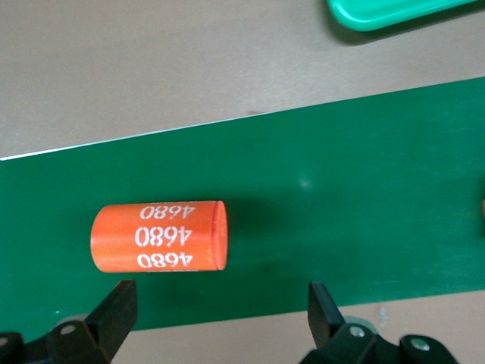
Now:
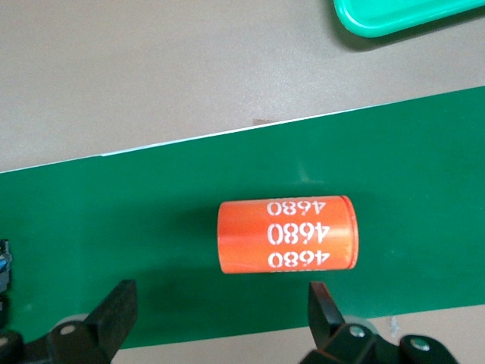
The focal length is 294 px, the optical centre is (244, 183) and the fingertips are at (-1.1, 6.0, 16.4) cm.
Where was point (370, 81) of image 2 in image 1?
[362, 75]
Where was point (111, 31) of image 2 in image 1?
[108, 22]
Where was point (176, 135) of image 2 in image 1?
[171, 125]
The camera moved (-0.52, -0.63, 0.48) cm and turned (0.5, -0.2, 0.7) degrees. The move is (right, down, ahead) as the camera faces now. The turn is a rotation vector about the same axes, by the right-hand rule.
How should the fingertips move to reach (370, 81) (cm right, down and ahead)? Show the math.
In image 1: (362, 75)
Lens distortion: small
Without the rotation = (362, 75) rotated by (-0.5, 0.2, -0.7) degrees = (362, 76)
Shift in x = 362 - 370 = -8 px, too small to triangulate
Estimated depth: about 25.8 cm
Right of the camera = (x - centre x) * depth / focal length = (370 - 244) * 25.8 / 294 = 11.1 cm
Down from the camera = (y - centre y) * depth / focal length = (81 - 183) * 25.8 / 294 = -9.0 cm
Offset = (right, down, depth) - fingertips = (11.1, -9.0, 25.8) - (-1.1, 6.0, 16.4) = (12.2, -15.0, 9.4) cm
Between the fingers? no
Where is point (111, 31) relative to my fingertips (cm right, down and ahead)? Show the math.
In image 1: (108, 22)
Lens distortion: small
Without the rotation = (108, 22) rotated by (-0.5, 0.2, -0.7) degrees = (108, 27)
Shift in y = 27 - 31 = -4 px, too small to triangulate
Estimated depth: about 26.7 cm
Right of the camera: about -12.2 cm
Down from the camera: about -13.9 cm
Offset = (right, down, depth) - fingertips = (-12.2, -13.9, 26.7) - (-1.1, 6.0, 16.4) = (-11.1, -19.9, 10.3) cm
Between the fingers? no
